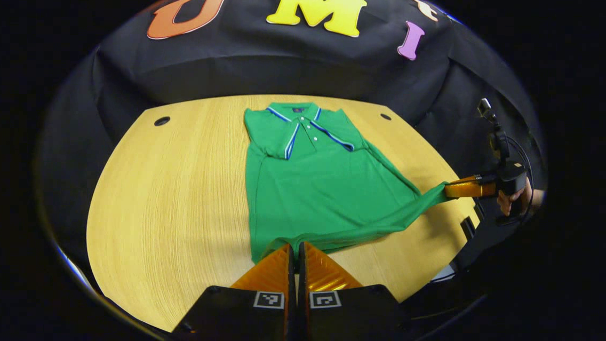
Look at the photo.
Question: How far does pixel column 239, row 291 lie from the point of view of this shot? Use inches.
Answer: Looks like 2.4in.

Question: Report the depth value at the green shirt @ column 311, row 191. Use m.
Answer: Around 0.280m.

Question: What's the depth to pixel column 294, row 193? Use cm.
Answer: It's 27.1cm away.

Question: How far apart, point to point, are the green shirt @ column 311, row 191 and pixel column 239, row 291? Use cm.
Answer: That's roughly 22.6cm.

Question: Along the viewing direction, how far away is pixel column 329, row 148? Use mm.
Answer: It's about 373mm away.

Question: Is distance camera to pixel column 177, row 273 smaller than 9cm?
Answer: No.

